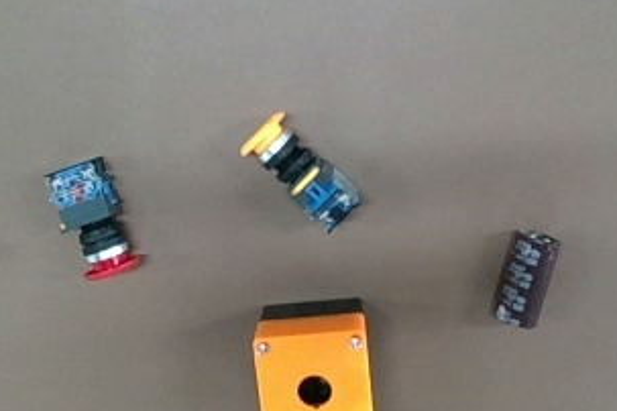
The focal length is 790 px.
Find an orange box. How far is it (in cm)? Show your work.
Location: (312, 342)
Opposite edges: (257, 380), (369, 370)
Apparent span = √((369 − 257)² + (380 − 370)²) = 112 px
Actual span ≈ 7.1 cm
Distance from the camera = focal length × actual span / apparent span = 790 × 7.1 / 112 = 50.1 cm
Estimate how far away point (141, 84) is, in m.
0.525
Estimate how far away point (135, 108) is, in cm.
52.9
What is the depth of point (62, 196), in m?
0.515
